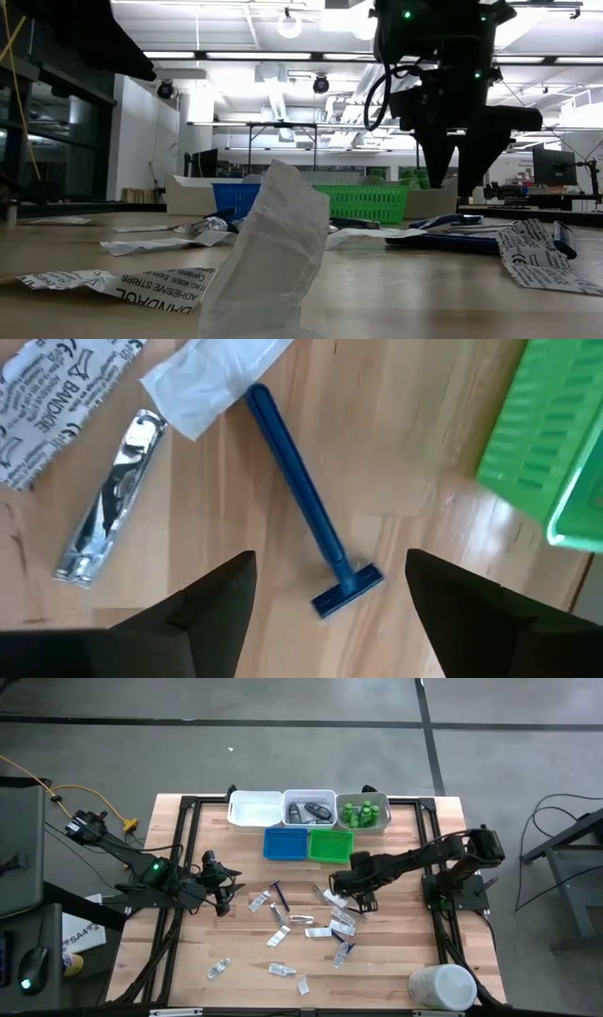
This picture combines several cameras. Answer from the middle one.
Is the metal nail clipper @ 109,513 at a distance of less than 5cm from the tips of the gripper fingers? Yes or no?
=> no
